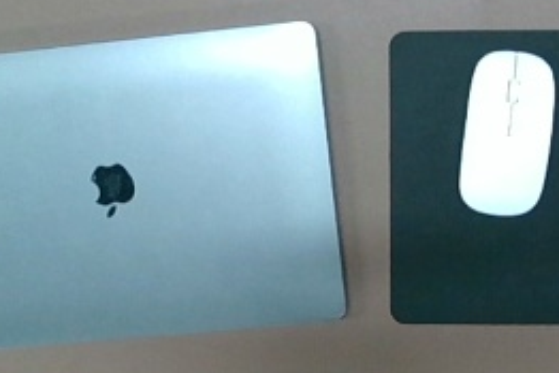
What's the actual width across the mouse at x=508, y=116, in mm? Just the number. 59
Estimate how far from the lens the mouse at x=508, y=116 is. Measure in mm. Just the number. 572
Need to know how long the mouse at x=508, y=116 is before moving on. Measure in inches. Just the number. 4.5
